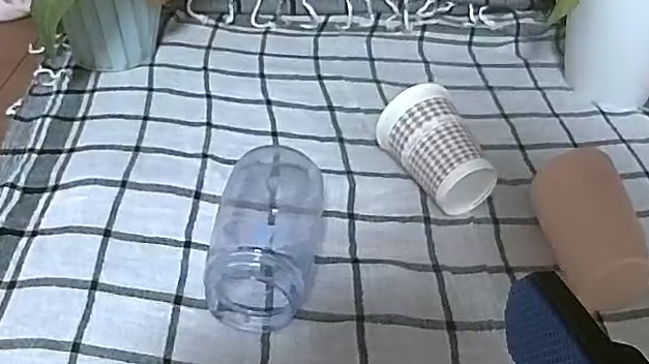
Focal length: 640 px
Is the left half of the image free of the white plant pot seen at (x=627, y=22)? Yes.
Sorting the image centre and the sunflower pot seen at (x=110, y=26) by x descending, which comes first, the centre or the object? The centre.
